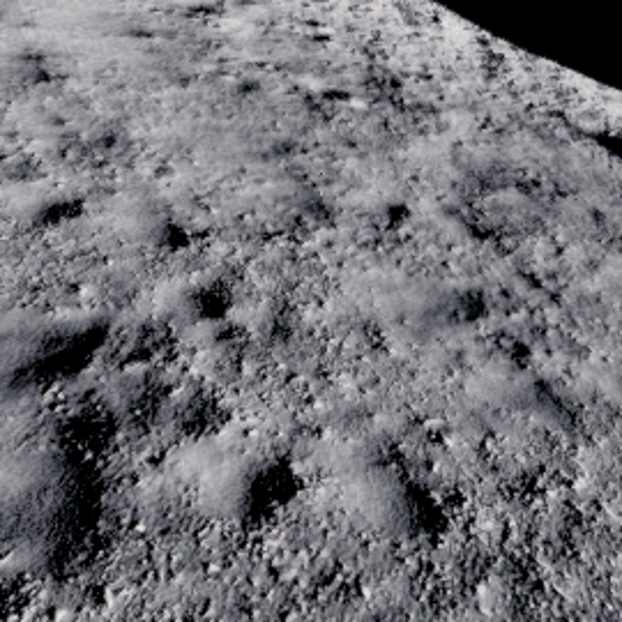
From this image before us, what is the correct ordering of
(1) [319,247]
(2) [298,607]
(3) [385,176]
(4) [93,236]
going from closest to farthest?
(2) [298,607] < (4) [93,236] < (1) [319,247] < (3) [385,176]

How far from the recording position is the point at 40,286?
21.2 ft

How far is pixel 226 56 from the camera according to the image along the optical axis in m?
13.8

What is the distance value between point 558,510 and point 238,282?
3.65m

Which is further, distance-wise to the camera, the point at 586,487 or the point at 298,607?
the point at 586,487

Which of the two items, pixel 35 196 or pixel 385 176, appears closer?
pixel 35 196

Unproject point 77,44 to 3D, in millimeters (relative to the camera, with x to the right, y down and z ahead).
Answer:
(-3195, -3550, 12037)

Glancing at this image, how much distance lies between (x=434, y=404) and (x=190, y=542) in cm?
254

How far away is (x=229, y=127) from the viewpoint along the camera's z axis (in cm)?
1096

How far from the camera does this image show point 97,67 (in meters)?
11.5

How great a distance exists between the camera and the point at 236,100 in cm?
1203

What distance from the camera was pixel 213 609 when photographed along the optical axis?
151 inches

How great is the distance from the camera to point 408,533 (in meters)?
4.56

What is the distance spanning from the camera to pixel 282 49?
50.1 ft

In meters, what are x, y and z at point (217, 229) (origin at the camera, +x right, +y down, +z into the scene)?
(-0.91, -0.75, 8.11)

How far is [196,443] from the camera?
5.06 m

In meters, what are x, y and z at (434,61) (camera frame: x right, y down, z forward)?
(2.99, -5.57, 18.66)

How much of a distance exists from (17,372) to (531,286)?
571cm

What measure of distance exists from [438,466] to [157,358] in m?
2.30

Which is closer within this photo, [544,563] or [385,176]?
[544,563]

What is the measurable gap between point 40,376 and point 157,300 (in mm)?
1444

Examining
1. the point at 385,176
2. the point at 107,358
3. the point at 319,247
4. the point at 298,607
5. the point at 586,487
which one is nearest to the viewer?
the point at 298,607

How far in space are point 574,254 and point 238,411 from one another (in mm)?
6338
